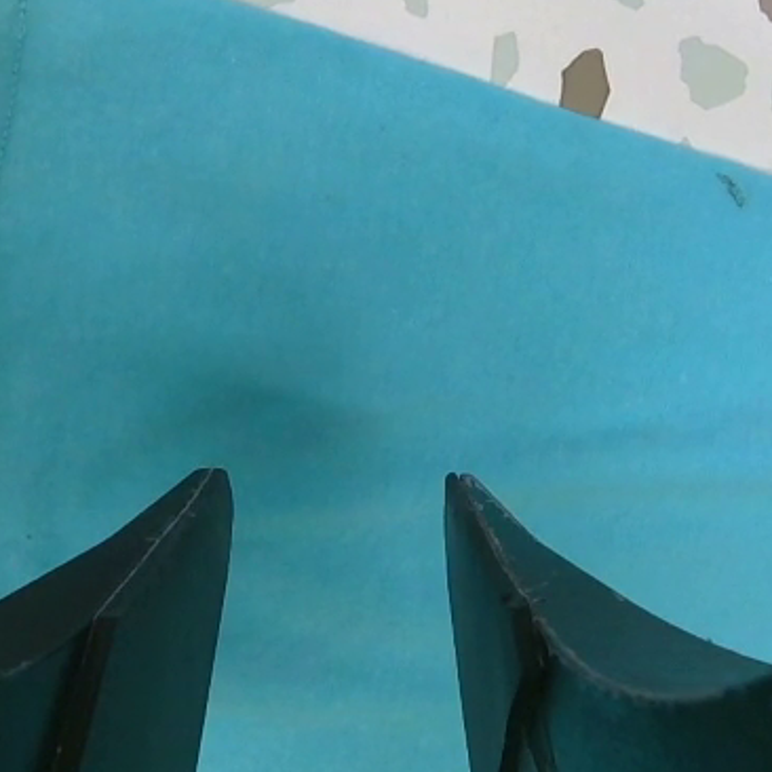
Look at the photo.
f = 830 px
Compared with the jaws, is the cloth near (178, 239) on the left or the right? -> left
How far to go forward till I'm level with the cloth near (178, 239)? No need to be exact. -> roughly 2 in
